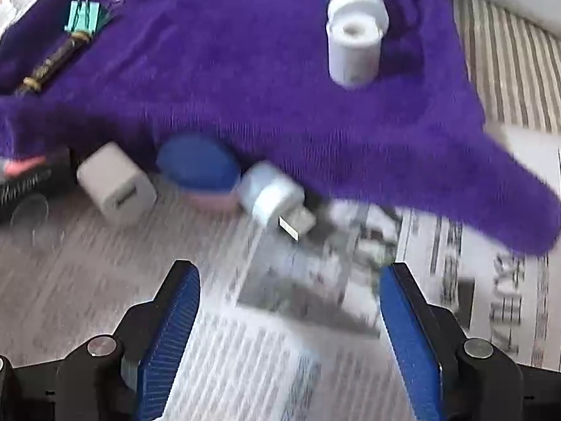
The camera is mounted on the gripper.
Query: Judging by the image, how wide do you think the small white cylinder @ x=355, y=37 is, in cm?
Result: Just about 2.8cm.
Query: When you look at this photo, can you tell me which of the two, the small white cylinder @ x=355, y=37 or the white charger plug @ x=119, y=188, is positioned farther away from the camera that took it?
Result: The farther one is the small white cylinder.
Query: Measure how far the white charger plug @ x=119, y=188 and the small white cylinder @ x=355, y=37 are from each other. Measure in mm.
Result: I'd say 139mm.
